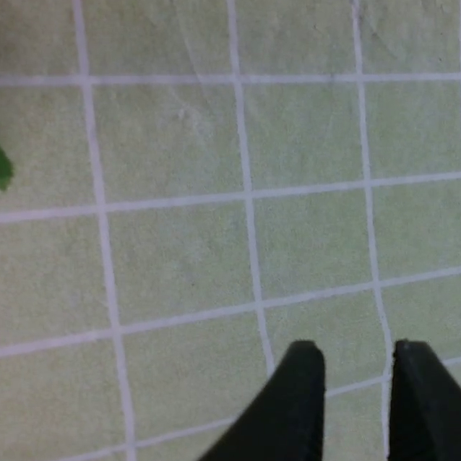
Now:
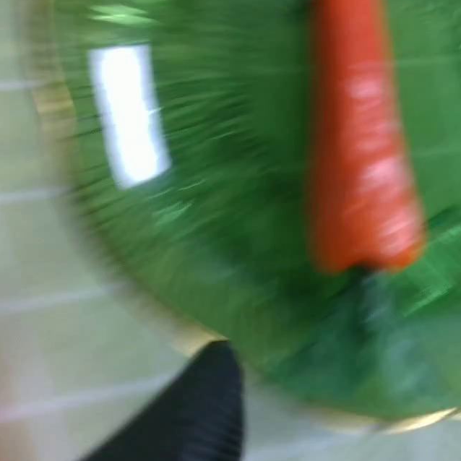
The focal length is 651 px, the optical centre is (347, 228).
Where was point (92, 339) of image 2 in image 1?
out of view
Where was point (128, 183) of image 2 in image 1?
out of view
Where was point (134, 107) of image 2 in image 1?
out of view
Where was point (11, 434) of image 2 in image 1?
out of view
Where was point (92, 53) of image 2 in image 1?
out of view
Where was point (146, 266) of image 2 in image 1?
out of view
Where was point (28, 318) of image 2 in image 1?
out of view
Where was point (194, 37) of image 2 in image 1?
out of view
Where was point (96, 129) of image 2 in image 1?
out of view
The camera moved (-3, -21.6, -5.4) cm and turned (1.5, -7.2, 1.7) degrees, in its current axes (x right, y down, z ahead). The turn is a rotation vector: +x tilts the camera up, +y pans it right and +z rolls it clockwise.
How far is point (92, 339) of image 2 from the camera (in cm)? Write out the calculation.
In image 1: out of view, so can't triangulate
Estimated depth ≈ 23.8 cm
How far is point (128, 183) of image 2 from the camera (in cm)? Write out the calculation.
In image 1: out of view, so can't triangulate
Estimated depth ≈ 23.2 cm
